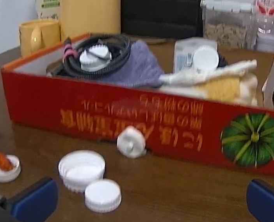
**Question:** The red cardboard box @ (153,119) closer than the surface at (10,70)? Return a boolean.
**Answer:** True

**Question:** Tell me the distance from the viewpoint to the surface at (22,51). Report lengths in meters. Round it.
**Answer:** The depth is 0.61 m.

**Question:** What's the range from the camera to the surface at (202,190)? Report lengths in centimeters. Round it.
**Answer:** About 24 cm.

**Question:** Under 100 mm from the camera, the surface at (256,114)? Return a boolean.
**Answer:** False

